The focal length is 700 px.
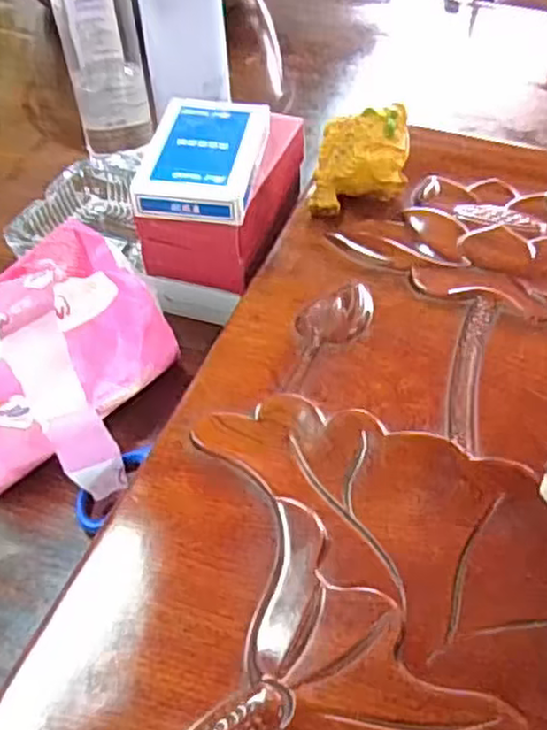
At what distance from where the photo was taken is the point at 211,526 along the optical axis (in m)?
0.314

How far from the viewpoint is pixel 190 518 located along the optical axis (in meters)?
0.317

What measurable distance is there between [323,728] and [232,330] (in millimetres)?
219

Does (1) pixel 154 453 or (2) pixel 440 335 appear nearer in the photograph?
(1) pixel 154 453

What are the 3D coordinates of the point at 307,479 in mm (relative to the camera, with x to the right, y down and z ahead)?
(16, 54, 331)

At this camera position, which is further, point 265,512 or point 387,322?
point 387,322

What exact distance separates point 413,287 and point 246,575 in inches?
8.23

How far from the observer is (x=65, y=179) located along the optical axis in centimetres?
56.9

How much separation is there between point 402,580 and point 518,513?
2.56 inches

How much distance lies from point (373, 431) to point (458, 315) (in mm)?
100

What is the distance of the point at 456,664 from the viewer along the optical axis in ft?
0.890

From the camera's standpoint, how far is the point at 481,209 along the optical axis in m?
0.468

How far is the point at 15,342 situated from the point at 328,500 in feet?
0.826

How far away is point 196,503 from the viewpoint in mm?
323

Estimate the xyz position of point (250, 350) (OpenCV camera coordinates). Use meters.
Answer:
(-0.012, -0.007, 0.390)

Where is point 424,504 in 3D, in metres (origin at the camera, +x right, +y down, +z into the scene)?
(0.071, 0.066, 0.323)

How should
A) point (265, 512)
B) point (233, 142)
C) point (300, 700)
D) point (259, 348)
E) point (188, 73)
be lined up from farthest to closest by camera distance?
point (188, 73) > point (233, 142) > point (259, 348) > point (265, 512) > point (300, 700)

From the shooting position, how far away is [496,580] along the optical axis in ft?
0.973

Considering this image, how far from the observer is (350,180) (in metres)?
0.453

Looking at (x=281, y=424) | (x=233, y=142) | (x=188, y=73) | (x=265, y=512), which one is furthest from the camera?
(x=188, y=73)

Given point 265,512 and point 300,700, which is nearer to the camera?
point 300,700

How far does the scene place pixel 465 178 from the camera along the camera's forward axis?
0.492m

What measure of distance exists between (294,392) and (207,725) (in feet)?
0.557
